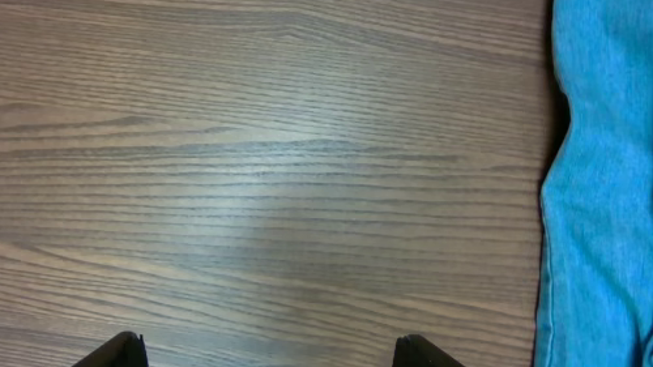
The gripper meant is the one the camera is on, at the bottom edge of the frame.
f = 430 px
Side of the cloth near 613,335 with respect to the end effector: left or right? From what I can see, right.
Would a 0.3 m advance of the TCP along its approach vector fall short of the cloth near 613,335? no
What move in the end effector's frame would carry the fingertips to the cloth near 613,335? You'd move 0.276 m to the right, 0.167 m down and 0.192 m forward.
